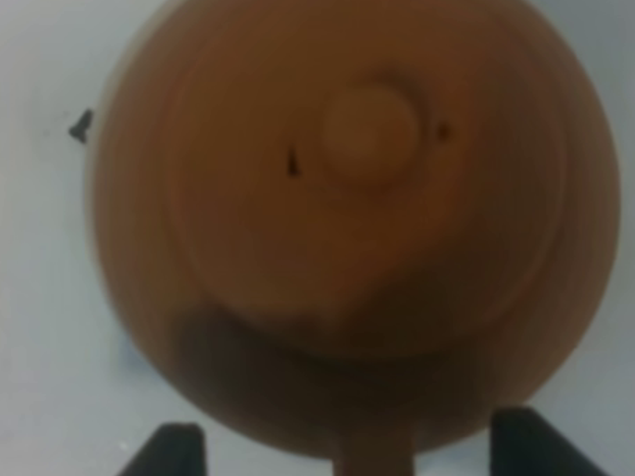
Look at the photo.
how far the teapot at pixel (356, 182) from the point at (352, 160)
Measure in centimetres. 0.5 centimetres
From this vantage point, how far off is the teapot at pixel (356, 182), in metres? 0.168 metres
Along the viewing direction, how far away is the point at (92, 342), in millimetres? 175 millimetres
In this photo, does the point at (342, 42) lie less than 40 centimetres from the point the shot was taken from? Yes
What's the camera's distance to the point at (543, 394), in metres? 0.176 metres
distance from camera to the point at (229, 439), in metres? 0.170 metres
